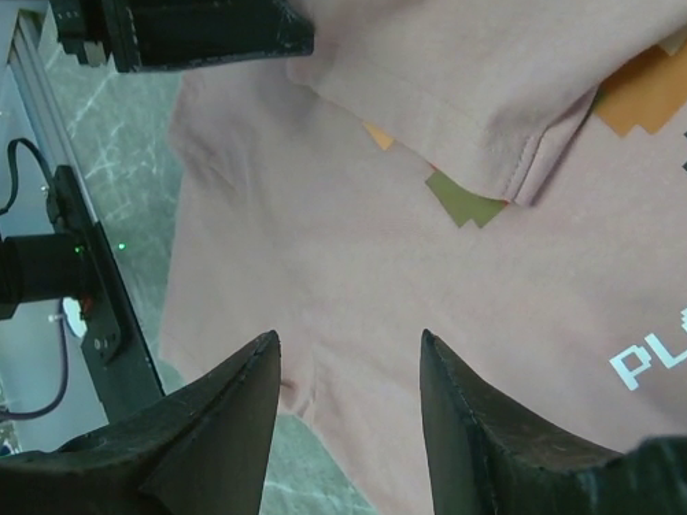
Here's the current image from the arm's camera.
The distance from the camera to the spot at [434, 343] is 5.2 in.
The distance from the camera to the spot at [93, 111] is 19.7 in.
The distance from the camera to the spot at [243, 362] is 4.6 in.
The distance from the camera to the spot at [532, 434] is 3.0 in.
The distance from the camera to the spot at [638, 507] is 1.3 in.
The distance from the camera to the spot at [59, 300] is 23.7 in.
